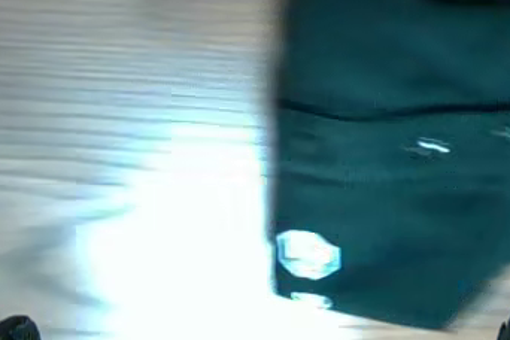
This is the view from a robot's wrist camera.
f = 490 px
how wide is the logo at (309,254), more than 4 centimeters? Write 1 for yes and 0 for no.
0

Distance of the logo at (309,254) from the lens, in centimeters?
Estimated at 21.8 centimeters.

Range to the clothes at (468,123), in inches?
7.8 inches, roughly.

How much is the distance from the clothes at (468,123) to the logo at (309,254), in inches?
I'd say 3.5 inches.

